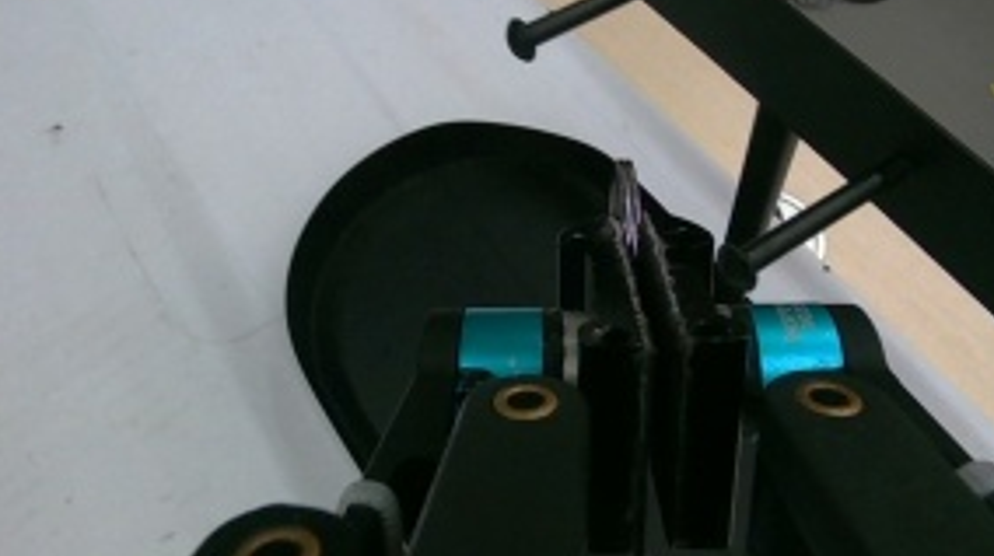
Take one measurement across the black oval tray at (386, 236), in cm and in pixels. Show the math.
Real size ~ 14.8 cm
Opposite edges: (302, 363), (572, 140)
Size in the image = sqrt((572 - 302)**2 + (363 - 140)**2) = 350 px
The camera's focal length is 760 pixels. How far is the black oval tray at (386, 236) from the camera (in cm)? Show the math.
Depth = focal length * real size / size in the image = 760 * 14.8 / 350 = 32.1 cm
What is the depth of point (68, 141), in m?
0.383
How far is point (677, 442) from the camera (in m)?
0.084
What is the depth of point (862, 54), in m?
1.315
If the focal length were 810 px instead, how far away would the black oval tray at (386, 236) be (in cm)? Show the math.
Depth = focal length * real size / size in the image = 810 * 14.8 / 350 = 34.3 cm
